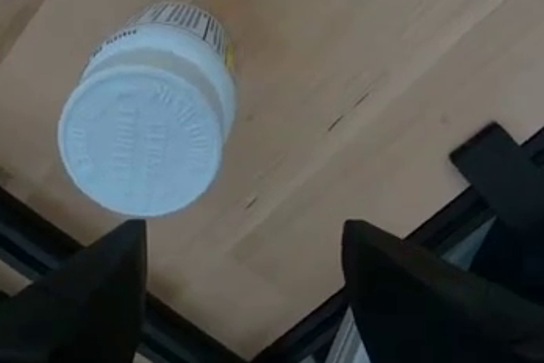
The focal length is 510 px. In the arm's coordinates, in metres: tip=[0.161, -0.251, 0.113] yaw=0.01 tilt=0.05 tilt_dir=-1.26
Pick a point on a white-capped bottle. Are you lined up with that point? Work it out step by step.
White-capped bottle: at (149, 127)
Spot straight below the gripper: (224, 89)
Gap right in the picture ~ -0.025 m
Gap up in the picture ~ 0.013 m (measured parallel to the ground, though from here the point appears below the landing spot)
Picture right, in the arm's axes = (cos(yaw), sin(yaw)) = (cos(0.01), sin(0.01)) = (1.000, 0.010)
Picture up, in the arm's axes = (-sin(yaw), cos(yaw)) = (-0.010, 1.000)
Move = gap right * picture right + gap up * picture up = -0.025 * (1.000, 0.010) + 0.013 * (-0.010, 1.000) = (-0.025, 0.013) m
Target = tip + move = (0.161, -0.251) + (-0.025, 0.013) = (0.136, -0.238) m
Length of the move = sqrt((-0.025)**2 + 0.013**2) = 0.028 m
Lined up (within 0.02 m)? 0.028 >= 0.02, so no
